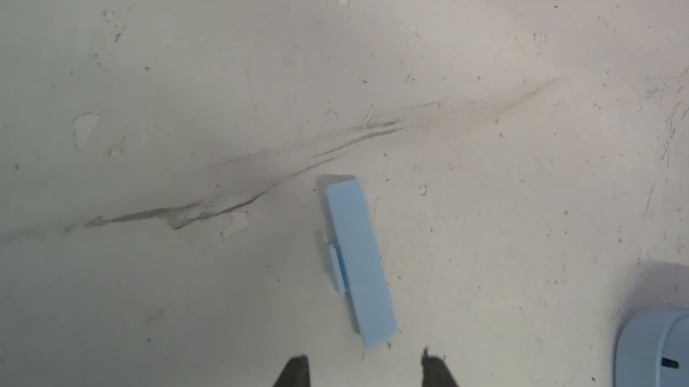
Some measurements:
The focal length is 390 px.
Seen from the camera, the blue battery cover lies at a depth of 15 cm.
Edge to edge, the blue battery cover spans 2 cm.
